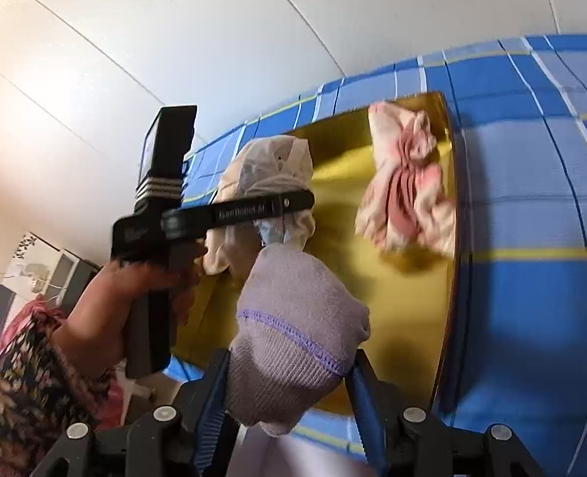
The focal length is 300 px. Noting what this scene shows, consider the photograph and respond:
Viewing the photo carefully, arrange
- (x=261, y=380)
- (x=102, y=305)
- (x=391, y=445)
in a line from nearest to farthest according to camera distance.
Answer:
1. (x=391, y=445)
2. (x=261, y=380)
3. (x=102, y=305)

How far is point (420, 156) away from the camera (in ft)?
0.774

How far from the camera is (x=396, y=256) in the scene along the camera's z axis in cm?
24.3

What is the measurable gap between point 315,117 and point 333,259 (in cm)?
27.5

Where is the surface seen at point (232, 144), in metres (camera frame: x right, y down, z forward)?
(-0.123, -0.194, 0.593)

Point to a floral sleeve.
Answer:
[10,410]

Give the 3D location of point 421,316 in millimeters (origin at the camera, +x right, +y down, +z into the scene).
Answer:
(95, 56, 204)

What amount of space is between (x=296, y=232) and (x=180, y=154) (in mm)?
115

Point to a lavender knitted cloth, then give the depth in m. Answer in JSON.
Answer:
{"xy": [295, 331], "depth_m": 0.106}

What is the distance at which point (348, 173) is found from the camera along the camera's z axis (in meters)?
0.333

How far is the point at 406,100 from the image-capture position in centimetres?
27.0

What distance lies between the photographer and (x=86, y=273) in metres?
2.161

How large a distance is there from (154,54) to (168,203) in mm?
504

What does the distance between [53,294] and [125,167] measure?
1921 millimetres

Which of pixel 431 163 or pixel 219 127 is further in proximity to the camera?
pixel 219 127

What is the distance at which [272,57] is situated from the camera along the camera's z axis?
47.6 centimetres

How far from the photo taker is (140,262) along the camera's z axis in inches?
8.07

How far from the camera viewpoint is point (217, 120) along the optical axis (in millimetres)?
646
